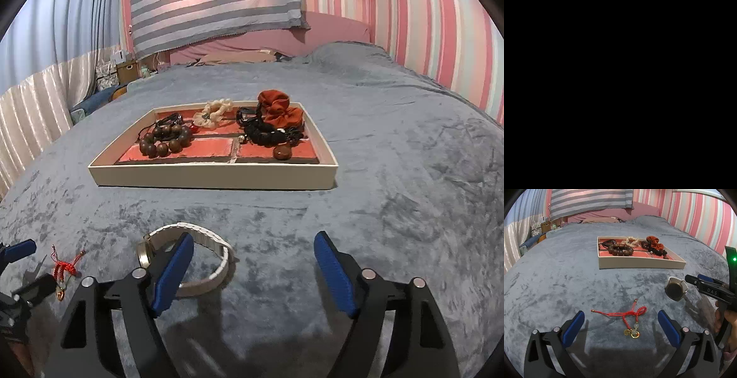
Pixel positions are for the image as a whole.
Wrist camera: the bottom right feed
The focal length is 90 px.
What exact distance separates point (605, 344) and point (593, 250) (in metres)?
0.315

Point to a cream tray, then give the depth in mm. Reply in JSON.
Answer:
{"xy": [641, 264], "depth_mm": 246}

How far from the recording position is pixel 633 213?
1445mm

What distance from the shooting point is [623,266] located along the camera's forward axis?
0.237 meters

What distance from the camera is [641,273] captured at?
0.234 metres

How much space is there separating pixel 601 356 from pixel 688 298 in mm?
242

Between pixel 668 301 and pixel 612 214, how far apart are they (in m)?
1.915

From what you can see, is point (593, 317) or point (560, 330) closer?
point (560, 330)

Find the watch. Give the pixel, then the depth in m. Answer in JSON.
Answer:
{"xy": [676, 289], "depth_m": 0.172}

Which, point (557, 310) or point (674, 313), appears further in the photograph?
point (674, 313)

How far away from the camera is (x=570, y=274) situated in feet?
0.669

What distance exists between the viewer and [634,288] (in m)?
0.188

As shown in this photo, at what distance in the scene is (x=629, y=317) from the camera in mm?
141

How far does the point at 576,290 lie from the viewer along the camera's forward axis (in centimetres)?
16.9

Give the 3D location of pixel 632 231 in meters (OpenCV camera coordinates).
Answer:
(0.107, -0.498, 0.735)

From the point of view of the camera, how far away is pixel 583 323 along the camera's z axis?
124 mm

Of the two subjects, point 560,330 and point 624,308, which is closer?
point 560,330

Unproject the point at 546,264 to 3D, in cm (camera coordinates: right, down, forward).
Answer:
(-26.8, -7.3, 23.3)

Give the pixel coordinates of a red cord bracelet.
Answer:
(628, 315)

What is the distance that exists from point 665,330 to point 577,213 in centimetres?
205.8
